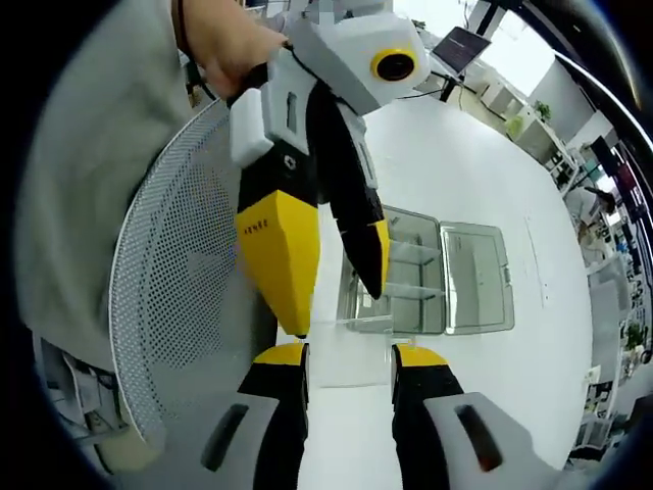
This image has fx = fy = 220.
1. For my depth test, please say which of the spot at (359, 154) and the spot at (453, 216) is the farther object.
the spot at (453, 216)
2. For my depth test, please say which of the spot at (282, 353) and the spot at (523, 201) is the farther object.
the spot at (523, 201)
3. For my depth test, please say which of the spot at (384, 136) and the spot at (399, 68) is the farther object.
the spot at (384, 136)
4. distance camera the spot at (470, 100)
approx. 111.3 inches
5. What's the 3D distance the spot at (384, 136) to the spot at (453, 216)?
approx. 9.0 inches
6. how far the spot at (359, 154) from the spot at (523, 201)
approx. 26.5 inches
